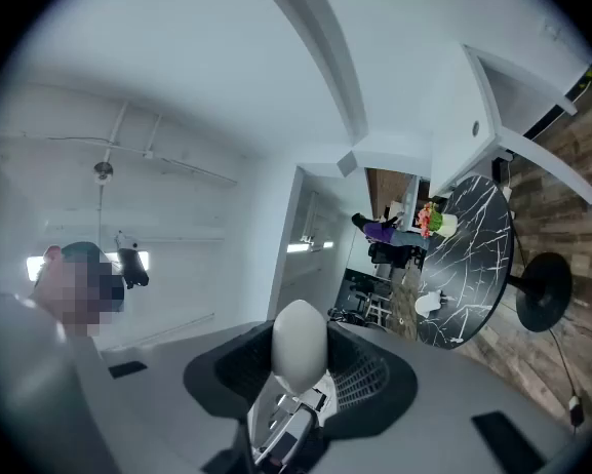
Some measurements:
Prompt: For this image, determine the depth of pixel (261, 155). (Unit: m) Reply in plain English.
Response: 2.02 meters.

Prompt: For this image, determine the depth of pixel (384, 142). (Unit: m) Reply in plain English.
Response: 1.21 meters.

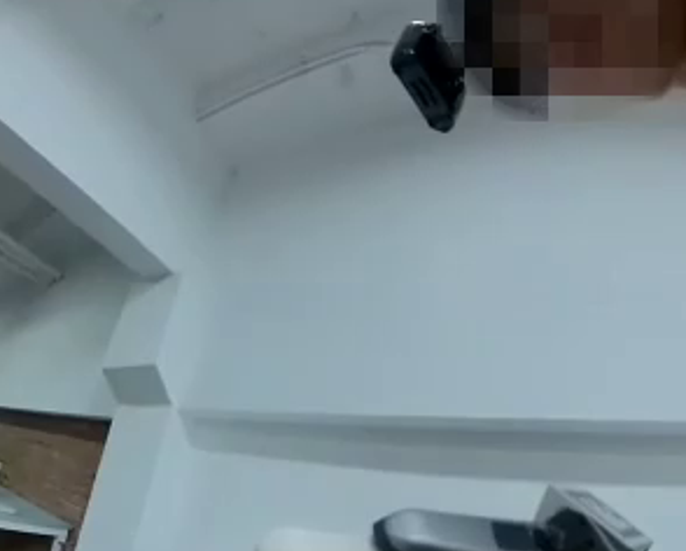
Prompt: For this image, determine the depth of pixel (113, 496). (Unit: m) Reply in plain English.
Response: 1.07 meters.

Prompt: For this image, determine the depth of pixel (173, 400). (Unit: m) Reply in plain English.
Response: 1.30 meters.

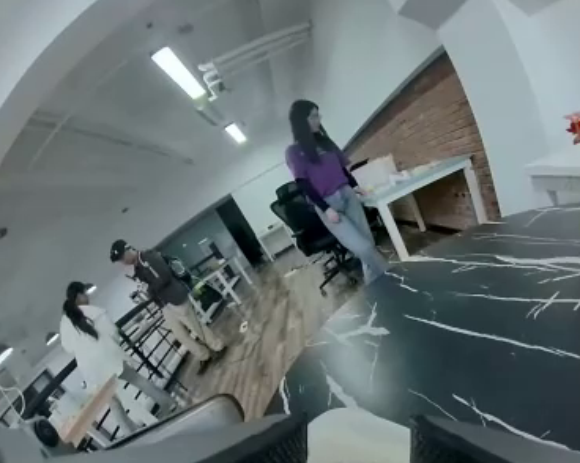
Prompt: For this image, determine the depth of pixel (572, 260). (Unit: m) Reply in plain English.
Response: 0.17 meters.

Prompt: For this image, determine the depth of pixel (410, 336). (Unit: m) Reply in plain English.
Response: 0.24 meters.

